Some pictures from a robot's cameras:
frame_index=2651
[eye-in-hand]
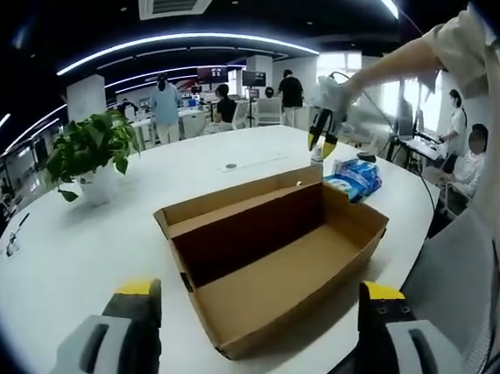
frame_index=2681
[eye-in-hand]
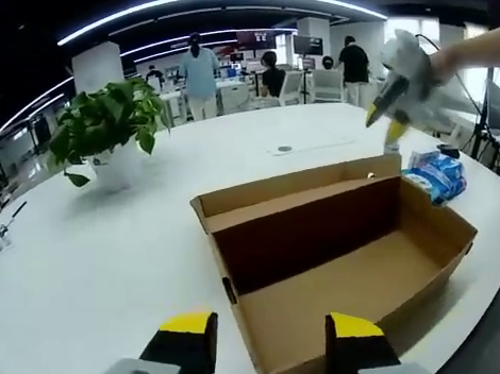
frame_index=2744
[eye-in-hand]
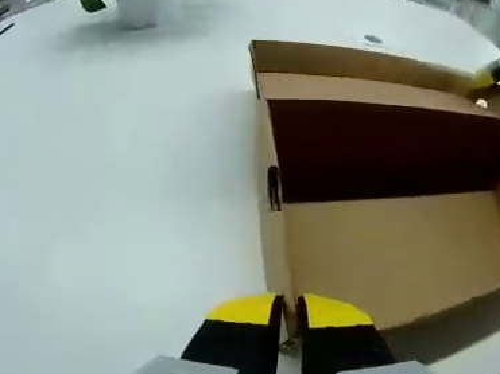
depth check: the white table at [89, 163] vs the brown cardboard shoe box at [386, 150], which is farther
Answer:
white table
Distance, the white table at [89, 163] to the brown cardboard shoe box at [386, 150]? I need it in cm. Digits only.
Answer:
28.9
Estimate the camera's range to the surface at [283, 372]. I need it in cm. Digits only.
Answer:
16.4
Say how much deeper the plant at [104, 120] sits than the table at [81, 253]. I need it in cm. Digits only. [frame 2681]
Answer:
6.4
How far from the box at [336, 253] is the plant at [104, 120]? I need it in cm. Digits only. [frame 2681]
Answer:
52.8
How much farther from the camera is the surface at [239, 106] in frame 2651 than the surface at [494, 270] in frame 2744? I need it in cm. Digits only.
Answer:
218.2
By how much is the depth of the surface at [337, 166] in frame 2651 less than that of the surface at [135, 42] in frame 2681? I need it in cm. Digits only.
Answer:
405.7
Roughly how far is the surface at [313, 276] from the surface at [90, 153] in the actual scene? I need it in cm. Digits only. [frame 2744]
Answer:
25.5
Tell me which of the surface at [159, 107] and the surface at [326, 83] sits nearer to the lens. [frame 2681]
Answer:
surface at [159, 107]
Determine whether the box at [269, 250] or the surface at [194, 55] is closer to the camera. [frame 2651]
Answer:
box at [269, 250]
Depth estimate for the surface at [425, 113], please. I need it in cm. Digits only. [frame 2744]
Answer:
18.7
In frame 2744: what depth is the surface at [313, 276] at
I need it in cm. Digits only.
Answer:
19.2
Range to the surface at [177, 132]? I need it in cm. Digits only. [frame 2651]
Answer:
268.1
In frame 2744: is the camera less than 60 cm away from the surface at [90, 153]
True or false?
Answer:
True.
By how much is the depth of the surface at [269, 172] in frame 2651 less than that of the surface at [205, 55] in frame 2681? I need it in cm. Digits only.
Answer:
176.9
